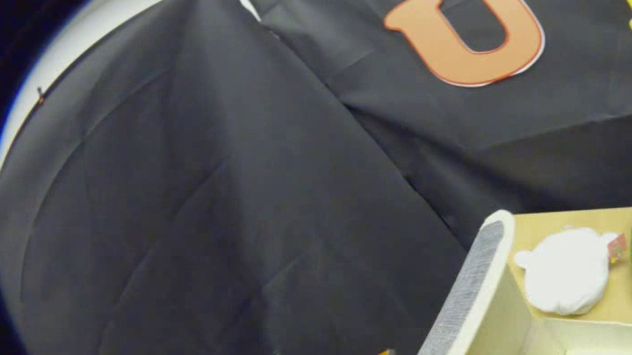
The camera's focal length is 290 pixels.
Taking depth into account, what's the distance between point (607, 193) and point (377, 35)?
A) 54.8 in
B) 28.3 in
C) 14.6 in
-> B)
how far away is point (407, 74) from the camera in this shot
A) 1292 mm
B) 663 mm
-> B)
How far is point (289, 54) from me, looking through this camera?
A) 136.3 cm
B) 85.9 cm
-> B)
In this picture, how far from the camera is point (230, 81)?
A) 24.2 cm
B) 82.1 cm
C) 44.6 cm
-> B)
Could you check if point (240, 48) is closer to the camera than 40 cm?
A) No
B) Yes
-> A)
